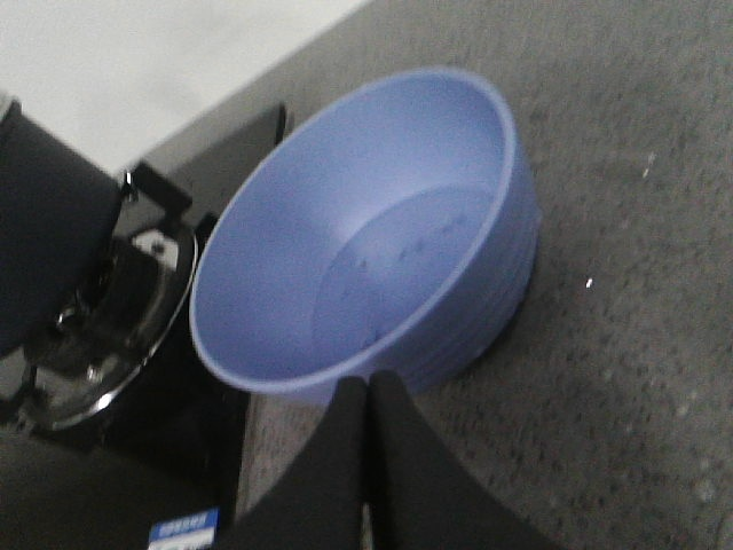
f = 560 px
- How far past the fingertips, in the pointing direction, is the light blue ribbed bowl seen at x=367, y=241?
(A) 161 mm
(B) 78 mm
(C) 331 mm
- A
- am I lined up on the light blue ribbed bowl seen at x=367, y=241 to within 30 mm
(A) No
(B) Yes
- B
